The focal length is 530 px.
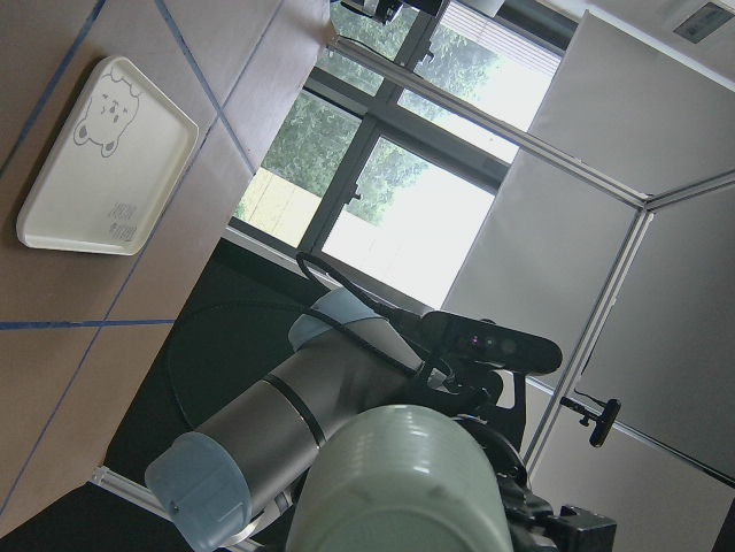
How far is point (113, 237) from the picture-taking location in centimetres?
74.7

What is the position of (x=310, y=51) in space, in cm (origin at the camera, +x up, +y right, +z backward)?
(53.1, -13.4, -124.6)

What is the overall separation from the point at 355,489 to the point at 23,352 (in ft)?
2.094

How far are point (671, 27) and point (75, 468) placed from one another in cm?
284.7

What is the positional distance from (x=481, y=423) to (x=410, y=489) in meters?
0.127

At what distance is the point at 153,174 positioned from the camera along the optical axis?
0.772 metres

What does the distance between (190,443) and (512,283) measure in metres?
2.338

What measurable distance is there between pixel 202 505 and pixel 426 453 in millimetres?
187

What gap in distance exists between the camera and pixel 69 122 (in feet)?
1.744

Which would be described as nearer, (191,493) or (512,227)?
(191,493)

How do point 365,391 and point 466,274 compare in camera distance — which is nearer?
point 365,391

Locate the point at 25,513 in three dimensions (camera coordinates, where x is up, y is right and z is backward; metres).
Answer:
(-0.413, -0.604, -0.937)

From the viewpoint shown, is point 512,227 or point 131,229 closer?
point 131,229

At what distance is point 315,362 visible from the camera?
1.282ft

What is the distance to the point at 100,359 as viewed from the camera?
0.925 m

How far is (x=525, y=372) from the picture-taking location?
1.067ft

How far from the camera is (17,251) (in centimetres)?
55.8

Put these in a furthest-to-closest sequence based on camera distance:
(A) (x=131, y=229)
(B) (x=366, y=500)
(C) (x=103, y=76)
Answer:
(A) (x=131, y=229)
(C) (x=103, y=76)
(B) (x=366, y=500)

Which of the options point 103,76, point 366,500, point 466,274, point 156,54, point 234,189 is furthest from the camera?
point 466,274

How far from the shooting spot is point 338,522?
0.617 feet

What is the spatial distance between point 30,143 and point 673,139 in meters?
2.840

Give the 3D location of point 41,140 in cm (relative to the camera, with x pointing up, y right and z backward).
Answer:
(13.3, -31.3, -51.1)

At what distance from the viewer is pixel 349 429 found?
233 mm
